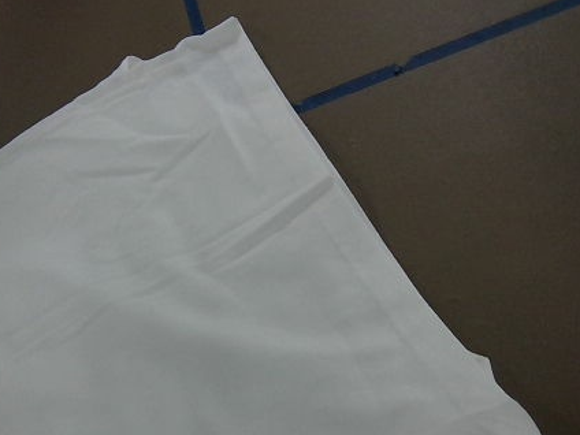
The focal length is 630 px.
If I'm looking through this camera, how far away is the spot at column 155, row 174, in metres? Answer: 0.447 metres
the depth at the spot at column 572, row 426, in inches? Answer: 12.5 inches
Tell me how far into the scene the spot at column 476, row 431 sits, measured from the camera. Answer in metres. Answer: 0.319 metres
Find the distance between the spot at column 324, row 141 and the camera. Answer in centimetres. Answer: 42.5 centimetres
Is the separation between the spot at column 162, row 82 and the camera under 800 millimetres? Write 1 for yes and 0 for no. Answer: 1
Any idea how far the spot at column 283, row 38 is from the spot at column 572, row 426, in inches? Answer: 12.6 inches
